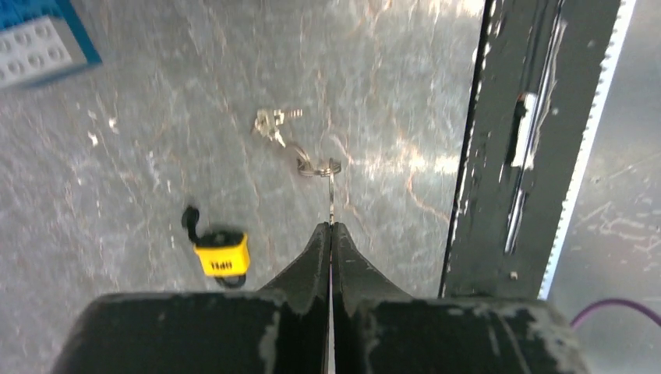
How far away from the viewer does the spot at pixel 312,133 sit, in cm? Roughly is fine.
32 cm.
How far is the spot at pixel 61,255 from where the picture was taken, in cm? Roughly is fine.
35 cm.
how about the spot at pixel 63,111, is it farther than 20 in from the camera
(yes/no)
No.
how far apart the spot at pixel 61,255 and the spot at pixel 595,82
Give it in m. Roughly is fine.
0.56 m.
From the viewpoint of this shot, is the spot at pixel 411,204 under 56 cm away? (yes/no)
Yes.
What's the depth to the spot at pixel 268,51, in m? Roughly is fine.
0.29 m.
